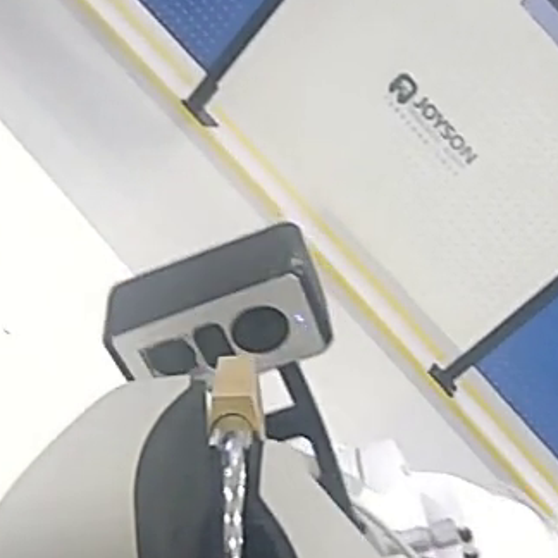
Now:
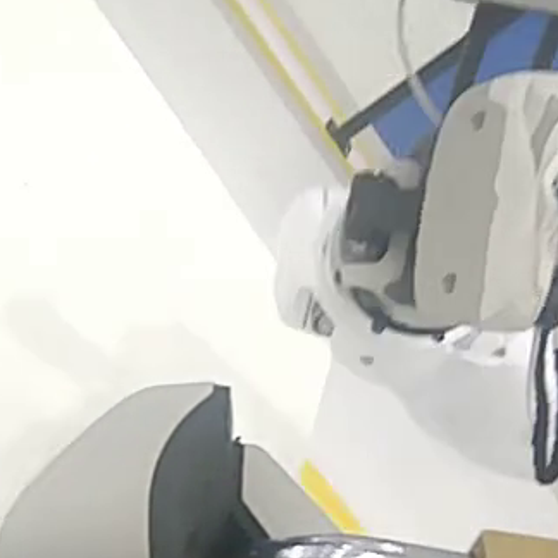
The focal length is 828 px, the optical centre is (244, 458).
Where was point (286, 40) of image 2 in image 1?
[387, 299]
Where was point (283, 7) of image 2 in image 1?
[381, 272]
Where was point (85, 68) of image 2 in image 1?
hidden
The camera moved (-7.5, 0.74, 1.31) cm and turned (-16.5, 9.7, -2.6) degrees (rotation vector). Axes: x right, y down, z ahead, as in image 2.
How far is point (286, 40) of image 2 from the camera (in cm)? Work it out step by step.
Same point in image 1: (387, 299)
Lens distortion: too large to triangulate
Estimated depth ~ 287.4 cm
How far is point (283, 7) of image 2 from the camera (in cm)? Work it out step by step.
Same point in image 1: (381, 272)
Lens distortion: too large to triangulate
Estimated depth ~ 281.7 cm
